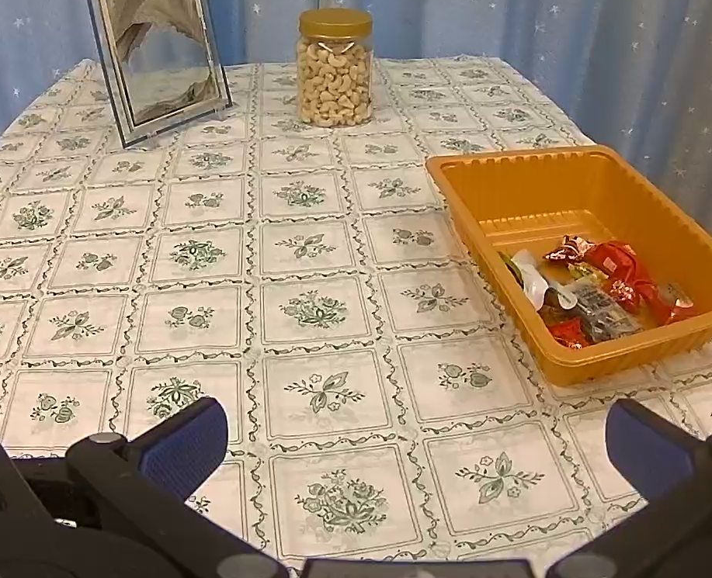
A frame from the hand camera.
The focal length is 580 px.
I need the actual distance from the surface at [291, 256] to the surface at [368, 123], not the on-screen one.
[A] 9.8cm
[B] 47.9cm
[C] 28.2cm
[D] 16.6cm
C
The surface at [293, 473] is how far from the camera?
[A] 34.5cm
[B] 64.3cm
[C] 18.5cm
A
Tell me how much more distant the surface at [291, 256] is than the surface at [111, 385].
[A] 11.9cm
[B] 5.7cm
A
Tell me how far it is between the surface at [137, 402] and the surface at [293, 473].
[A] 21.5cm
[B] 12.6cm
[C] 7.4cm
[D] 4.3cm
B
